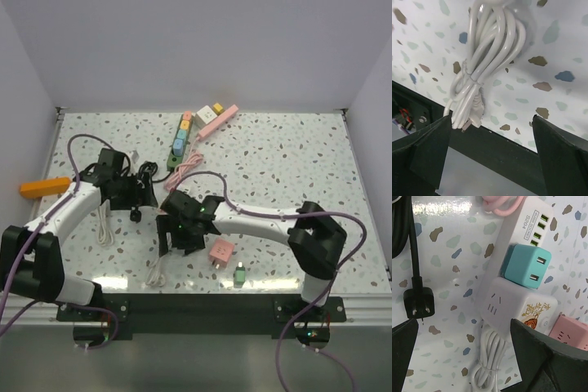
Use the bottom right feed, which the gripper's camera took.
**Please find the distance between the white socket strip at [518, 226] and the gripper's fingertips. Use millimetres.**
127 mm

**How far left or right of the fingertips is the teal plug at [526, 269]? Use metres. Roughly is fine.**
Right by 0.06 m

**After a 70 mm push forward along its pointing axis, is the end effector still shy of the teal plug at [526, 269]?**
No

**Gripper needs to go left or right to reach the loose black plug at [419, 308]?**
Left

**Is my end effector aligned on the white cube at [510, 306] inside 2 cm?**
No

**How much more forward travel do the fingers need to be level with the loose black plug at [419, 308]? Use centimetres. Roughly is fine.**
3 cm

